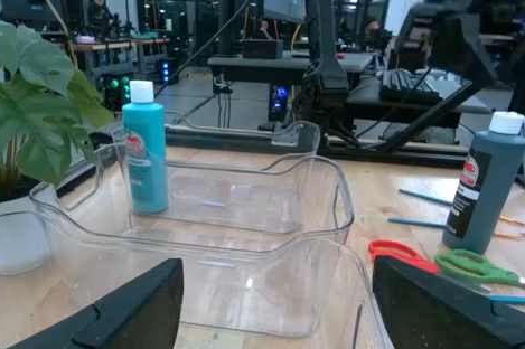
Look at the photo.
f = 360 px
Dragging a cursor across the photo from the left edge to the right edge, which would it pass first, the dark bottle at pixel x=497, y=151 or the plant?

the plant

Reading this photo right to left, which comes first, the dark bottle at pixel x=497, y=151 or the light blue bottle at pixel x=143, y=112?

the dark bottle

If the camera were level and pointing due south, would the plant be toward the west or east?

east

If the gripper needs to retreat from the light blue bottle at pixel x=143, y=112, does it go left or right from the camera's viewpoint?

right

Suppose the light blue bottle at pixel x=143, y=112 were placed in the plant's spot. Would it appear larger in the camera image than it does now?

yes

